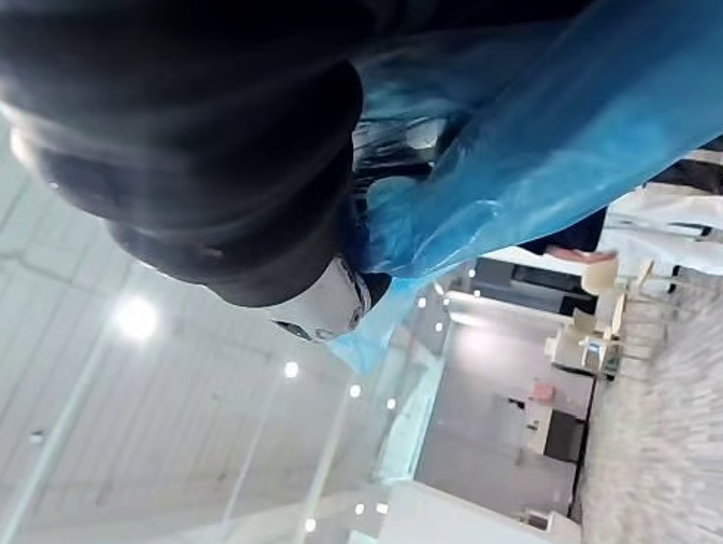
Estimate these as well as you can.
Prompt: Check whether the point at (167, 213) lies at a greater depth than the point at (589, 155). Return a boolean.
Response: false

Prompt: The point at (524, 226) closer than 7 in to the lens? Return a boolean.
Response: true

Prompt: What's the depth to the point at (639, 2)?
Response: 4.2 in

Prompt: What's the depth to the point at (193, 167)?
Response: 2.4 in

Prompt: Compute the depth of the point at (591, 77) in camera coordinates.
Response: 3.4 in

